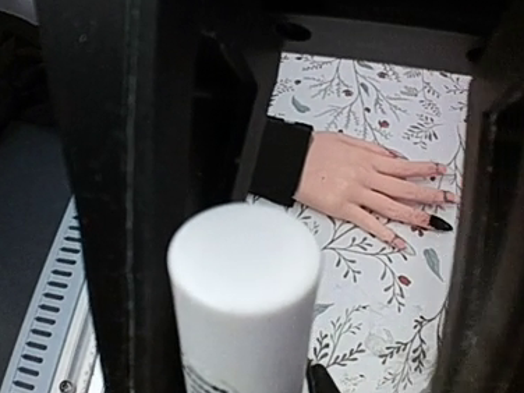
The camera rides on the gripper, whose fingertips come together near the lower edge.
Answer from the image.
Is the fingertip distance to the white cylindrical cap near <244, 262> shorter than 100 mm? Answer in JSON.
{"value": true}
